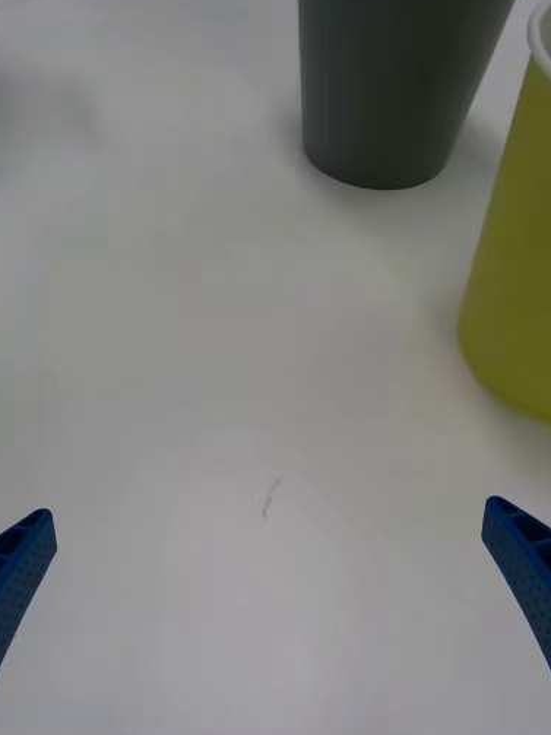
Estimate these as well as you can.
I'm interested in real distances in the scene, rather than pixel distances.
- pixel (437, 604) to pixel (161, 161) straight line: 46.6 centimetres
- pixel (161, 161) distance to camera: 57.1 centimetres
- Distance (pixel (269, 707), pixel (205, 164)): 47.5 centimetres
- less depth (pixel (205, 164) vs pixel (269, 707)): Pixel (269, 707)
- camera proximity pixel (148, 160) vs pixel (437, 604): Pixel (437, 604)
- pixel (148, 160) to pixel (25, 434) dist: 31.8 centimetres
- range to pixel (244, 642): 31.9 centimetres
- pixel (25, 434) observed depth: 38.4 centimetres
